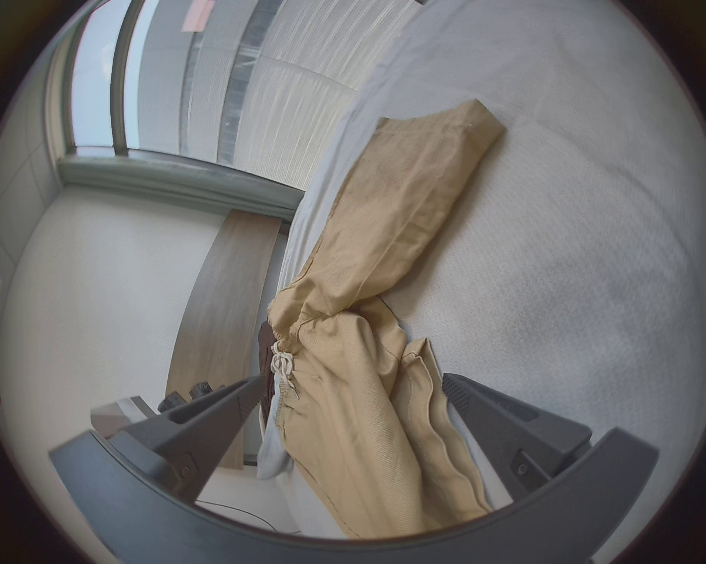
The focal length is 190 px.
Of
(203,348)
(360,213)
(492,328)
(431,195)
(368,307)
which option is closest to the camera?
(492,328)

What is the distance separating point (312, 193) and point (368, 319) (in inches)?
30.82

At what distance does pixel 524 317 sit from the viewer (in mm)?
61

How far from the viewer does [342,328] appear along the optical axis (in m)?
0.150

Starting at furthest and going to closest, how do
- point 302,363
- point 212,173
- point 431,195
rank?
point 212,173
point 302,363
point 431,195

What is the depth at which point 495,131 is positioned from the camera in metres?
0.075

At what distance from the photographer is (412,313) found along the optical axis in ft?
0.405

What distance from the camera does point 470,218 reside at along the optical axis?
3.71 inches

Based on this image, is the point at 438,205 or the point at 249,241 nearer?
the point at 438,205

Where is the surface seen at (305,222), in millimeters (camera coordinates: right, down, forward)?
(-170, -219, 667)

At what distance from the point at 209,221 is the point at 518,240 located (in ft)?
5.155

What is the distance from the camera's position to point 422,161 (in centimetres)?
10.8

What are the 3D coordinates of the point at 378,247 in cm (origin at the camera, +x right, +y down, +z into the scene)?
(1.7, -2.3, 12.0)

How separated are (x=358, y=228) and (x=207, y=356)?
97.2 centimetres

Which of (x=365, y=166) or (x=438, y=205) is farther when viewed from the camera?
(x=365, y=166)

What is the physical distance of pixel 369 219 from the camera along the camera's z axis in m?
0.194

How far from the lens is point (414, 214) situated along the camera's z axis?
0.349 ft

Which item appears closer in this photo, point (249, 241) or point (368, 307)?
point (368, 307)

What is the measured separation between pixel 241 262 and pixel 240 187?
48.8 centimetres

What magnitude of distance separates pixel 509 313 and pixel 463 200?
0.232ft

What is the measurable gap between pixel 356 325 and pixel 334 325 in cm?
4.5

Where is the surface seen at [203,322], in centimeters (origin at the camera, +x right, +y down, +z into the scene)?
(-75.4, 20.3, 80.4)

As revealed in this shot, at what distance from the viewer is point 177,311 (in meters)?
0.791
